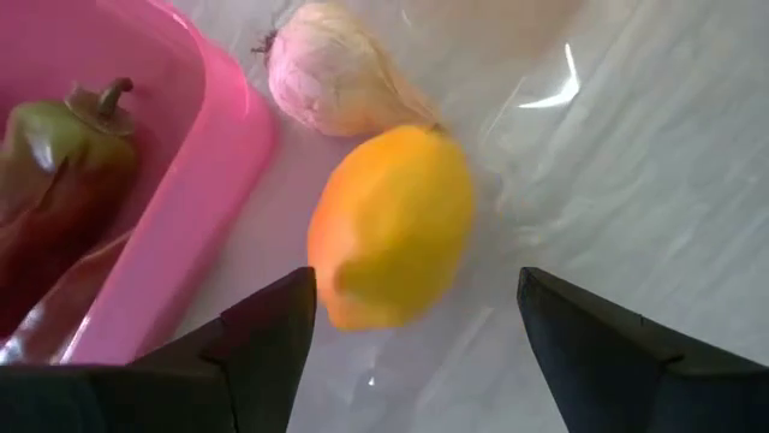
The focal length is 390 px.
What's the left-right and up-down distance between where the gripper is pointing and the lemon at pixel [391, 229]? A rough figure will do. 9 mm to the left and 14 mm up
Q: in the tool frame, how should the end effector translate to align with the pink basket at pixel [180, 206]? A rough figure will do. 71 mm to the left and 20 mm up
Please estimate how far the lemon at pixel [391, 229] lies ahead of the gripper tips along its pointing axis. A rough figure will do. 8 mm
